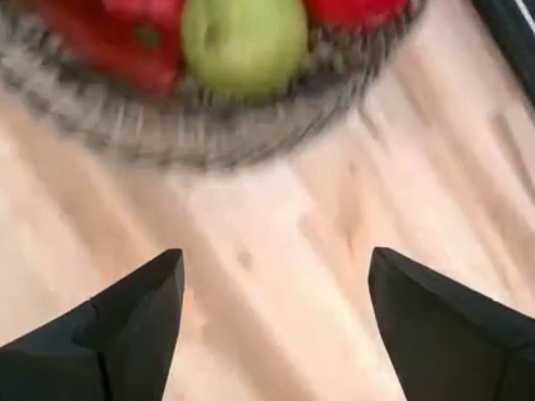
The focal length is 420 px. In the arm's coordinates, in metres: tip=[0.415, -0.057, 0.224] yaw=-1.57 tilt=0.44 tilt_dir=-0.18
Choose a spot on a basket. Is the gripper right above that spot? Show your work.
Basket: pixel (197, 122)
Spot straight below the gripper: (224, 237)
Offset right in the image: about -0.023 m
Offset up in the image: about 0.095 m
Image right, in the arm's axes = (cos(yaw), sin(yaw)) = (cos(-1.57), sin(-1.57)) = (0.001, -1.000)
Image up, in the arm's axes = (-sin(yaw), cos(yaw)) = (1.000, 0.001)
Move = offset right * image right + offset up * image up = -0.023 * (0.001, -1.000) + 0.095 * (1.000, 0.001) = (0.095, 0.023) m
New position = tip + move = (0.415, -0.057) + (0.095, 0.023) = (0.510, -0.034) m
Distance to move = sqrt(0.095^2 + 0.023^2) = 0.098 m
Lined up (within 0.02 m)? 0.098 >= 0.02, so no
